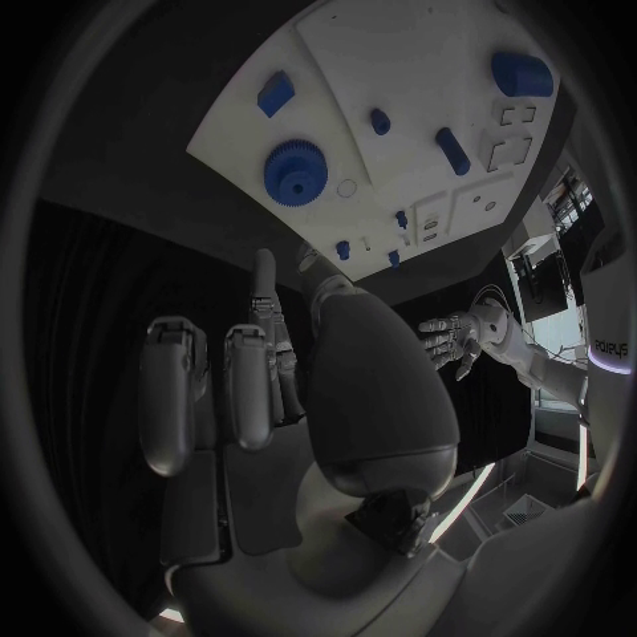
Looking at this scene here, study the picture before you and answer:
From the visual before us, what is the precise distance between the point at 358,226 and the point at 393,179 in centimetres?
8.8

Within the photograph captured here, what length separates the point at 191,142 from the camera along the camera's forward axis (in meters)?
0.095

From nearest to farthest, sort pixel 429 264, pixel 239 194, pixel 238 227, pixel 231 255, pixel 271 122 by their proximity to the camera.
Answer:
pixel 271 122, pixel 239 194, pixel 238 227, pixel 231 255, pixel 429 264

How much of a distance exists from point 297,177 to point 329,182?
49 mm

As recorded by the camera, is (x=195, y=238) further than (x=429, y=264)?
No

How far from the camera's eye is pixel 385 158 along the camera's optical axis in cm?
13.2

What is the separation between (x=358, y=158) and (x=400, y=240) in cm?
18.1

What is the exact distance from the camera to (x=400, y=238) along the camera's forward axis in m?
0.280

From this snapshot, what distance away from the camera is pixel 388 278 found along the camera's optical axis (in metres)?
0.440

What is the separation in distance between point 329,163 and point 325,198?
0.041 m

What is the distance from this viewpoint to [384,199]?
0.197 m

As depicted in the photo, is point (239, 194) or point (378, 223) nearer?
point (239, 194)

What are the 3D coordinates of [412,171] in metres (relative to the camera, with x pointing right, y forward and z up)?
(0.102, 0.145, 0.121)

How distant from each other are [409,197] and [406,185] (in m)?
0.022

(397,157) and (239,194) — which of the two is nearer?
(397,157)

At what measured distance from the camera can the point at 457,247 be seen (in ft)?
1.084

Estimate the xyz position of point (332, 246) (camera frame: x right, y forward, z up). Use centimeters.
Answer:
(3.0, 27.5, 9.1)

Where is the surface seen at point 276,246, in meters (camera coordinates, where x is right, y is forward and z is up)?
(-0.056, 0.256, 0.086)

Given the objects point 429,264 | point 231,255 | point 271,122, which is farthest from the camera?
point 429,264

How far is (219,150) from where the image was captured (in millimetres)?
110

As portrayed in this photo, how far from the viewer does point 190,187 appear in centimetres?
13.4

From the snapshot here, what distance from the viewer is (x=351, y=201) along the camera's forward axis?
195 mm

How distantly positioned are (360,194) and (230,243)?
17.8 centimetres
